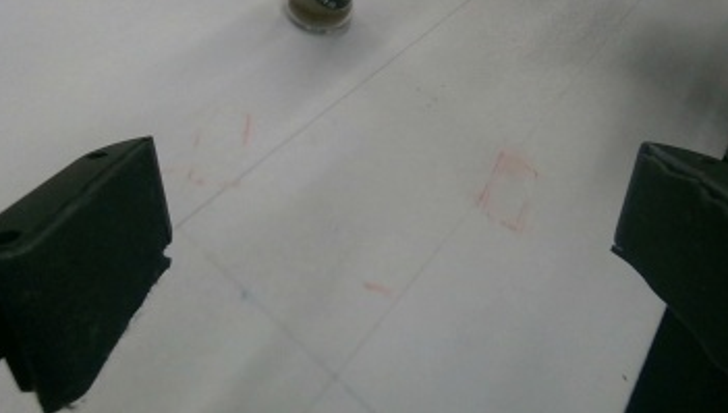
the spot at pixel (295, 171) camera distance - 8.6 inches
the spot at pixel (372, 397) camera distance - 7.1 inches
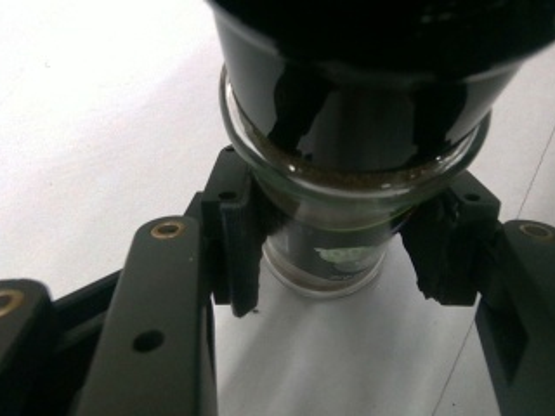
the spot at pixel (285, 366) camera distance - 4.4 inches
the spot at pixel (189, 356) camera distance - 1.4 inches
